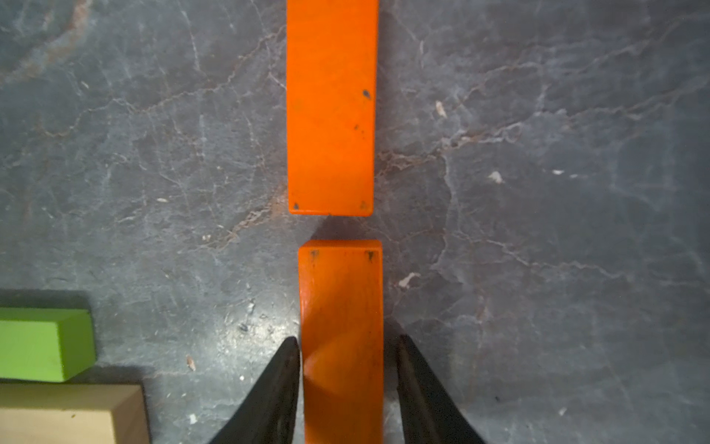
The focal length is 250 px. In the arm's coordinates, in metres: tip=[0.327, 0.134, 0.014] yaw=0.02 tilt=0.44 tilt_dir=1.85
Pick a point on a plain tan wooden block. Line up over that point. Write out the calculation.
Plain tan wooden block: at (75, 421)
Going straight down, the gripper lands at: (350, 356)
Offset right in the image ≈ -0.115 m
Offset up in the image ≈ -0.031 m
Image right, in the arm's axes = (cos(yaw), sin(yaw)) = (cos(0.02), sin(0.02)) = (1.000, 0.020)
Image up, in the arm's axes = (-sin(yaw), cos(yaw)) = (-0.020, 1.000)
Move = offset right · image right + offset up · image up = -0.115 · (1.000, 0.020) + (-0.031) · (-0.020, 1.000) = (-0.114, -0.033) m
Goal = tip + move = (0.327, 0.134) + (-0.114, -0.033) = (0.213, 0.101) m
Length of the move = √((-0.114)² + (-0.033)²) = 0.119 m
Lined up before the move (within 0.02 m)? 0.119 ≥ 0.02, so no
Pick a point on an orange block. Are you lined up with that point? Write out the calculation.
Orange block: at (338, 265)
Going straight down, the gripper lands at: (350, 356)
Offset right in the image ≈ -0.002 m
Offset up in the image ≈ 0.035 m
Image right, in the arm's axes = (cos(yaw), sin(yaw)) = (cos(0.02), sin(0.02)) = (1.000, 0.020)
Image up, in the arm's axes = (-sin(yaw), cos(yaw)) = (-0.020, 1.000)
Move = offset right · image right + offset up · image up = -0.002 · (1.000, 0.020) + 0.035 · (-0.020, 1.000) = (-0.003, 0.035) m
Goal = tip + move = (0.327, 0.134) + (-0.003, 0.035) = (0.324, 0.169) m
Length of the move = √((-0.003)² + 0.035²) = 0.035 m
Lined up (within 0.02 m)? 0.035 ≥ 0.02, so no
